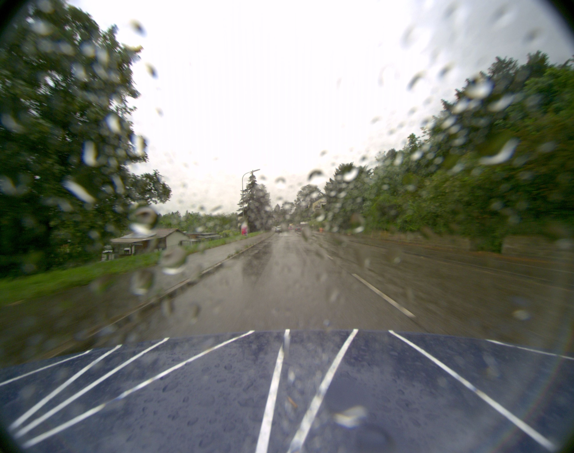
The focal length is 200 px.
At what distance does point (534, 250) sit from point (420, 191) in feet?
26.8

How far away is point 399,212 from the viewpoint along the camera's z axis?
18.2 meters

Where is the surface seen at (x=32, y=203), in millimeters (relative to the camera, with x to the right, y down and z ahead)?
(-8286, -810, 6538)

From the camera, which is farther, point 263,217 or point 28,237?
point 263,217

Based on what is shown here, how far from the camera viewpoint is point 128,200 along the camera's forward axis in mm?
11040

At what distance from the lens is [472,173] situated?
10566 mm

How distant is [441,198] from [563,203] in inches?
198

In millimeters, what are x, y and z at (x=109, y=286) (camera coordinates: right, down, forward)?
(-4789, 1549, 5408)

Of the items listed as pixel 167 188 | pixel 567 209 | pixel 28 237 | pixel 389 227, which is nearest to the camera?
pixel 567 209

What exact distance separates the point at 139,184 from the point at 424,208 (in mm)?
17292

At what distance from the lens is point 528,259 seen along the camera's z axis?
783cm

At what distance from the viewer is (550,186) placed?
6.58 meters

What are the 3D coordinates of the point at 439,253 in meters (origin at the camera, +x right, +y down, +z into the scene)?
(8.06, 1.32, 10.70)

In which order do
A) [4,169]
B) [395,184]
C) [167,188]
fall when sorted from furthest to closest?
[395,184]
[167,188]
[4,169]

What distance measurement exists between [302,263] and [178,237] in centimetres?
2118

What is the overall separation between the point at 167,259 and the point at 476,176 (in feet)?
48.6

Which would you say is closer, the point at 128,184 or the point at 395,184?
the point at 128,184

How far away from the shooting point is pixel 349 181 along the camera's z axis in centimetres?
3896

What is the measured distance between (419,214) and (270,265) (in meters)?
10.6

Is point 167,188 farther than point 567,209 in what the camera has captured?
Yes

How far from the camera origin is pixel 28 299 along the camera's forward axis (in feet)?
13.3

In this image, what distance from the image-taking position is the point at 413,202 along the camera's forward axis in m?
16.0

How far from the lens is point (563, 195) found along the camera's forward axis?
644 centimetres
